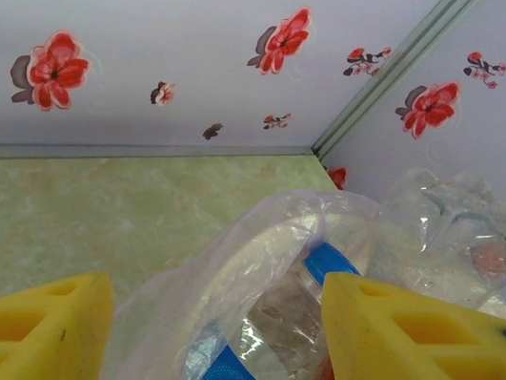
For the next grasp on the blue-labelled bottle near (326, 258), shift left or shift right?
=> right
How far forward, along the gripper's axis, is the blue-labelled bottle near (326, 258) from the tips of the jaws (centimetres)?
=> 7.3
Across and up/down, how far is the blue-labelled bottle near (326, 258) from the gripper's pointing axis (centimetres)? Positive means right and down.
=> [5.7, 7.0]
